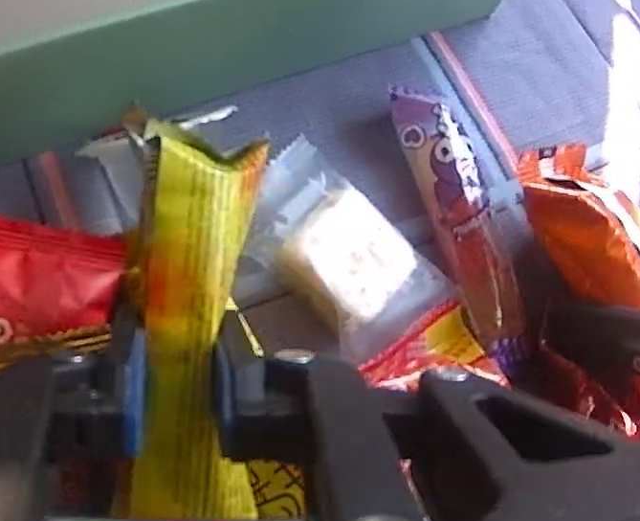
1. How far into the scene is point 606,142, counting from the camera? Measure in millimetres. No need to be exact. Just the number.
287
2. In three-dimensional space, how far apart are point 233,73 and point 604,139? Measure in millimetres. No need to be exact. Just the number.
164
3. dist point 606,142 to point 560,517? Measure in millimetres. No need to be exact. Just the number.
251
4. Along the viewing direction, how far away is point 560,517? Measure in millimetres. No need to be exact. Just the number.
68
5. Would you say point 604,139 or point 44,204 is farther from the camera?
point 604,139
6. Length of the straight line joining point 44,204 and point 477,54? Measure in millimetres. No need to be exact. Just the number.
184
7. Work out which of point 233,73 and point 477,54 is closer to the camera.
point 233,73
8. Point 6,27 is how far from the camera? Measure in millimetres. No need to be exact. Just the number.
222
